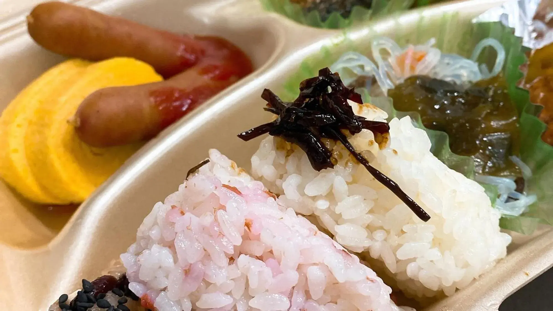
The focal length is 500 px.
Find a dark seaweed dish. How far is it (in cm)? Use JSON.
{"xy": [324, 122], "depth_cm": 11.0}
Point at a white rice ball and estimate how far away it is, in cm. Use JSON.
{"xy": [384, 212], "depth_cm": 11.1}
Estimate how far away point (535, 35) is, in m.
0.17
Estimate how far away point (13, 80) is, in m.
0.17
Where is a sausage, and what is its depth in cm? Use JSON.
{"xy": [159, 97], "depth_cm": 16.5}
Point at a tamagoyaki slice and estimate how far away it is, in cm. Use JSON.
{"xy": [62, 138], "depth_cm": 15.7}
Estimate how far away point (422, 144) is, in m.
0.11
